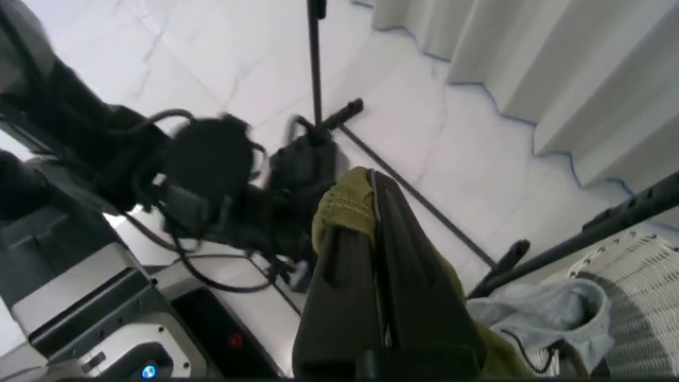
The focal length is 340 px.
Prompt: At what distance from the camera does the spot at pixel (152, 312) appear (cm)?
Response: The camera is 47.1 cm from the spot at pixel (152, 312).

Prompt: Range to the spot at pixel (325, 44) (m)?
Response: 1.434 m or so.

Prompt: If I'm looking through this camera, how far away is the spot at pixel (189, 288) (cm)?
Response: Roughly 70.5 cm.

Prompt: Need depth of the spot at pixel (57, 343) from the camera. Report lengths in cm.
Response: 43.4 cm.

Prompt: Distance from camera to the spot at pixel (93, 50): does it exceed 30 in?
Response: yep

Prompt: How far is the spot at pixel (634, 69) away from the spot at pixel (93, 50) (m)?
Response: I get 1.847 m.

